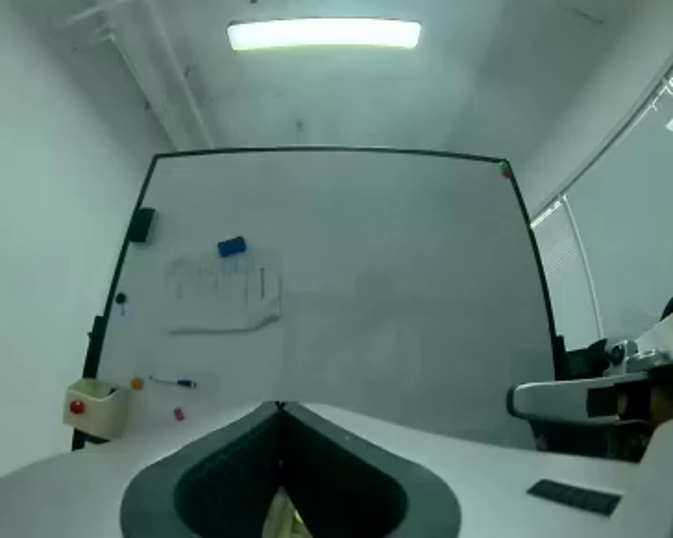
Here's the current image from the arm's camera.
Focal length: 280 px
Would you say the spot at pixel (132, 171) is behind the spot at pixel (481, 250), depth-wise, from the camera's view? yep
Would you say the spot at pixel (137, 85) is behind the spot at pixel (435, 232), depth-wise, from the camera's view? yep
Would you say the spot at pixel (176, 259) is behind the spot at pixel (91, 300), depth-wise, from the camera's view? nope
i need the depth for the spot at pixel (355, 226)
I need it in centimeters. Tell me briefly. The spot at pixel (355, 226) lies at roughly 78.2 centimeters from the camera.
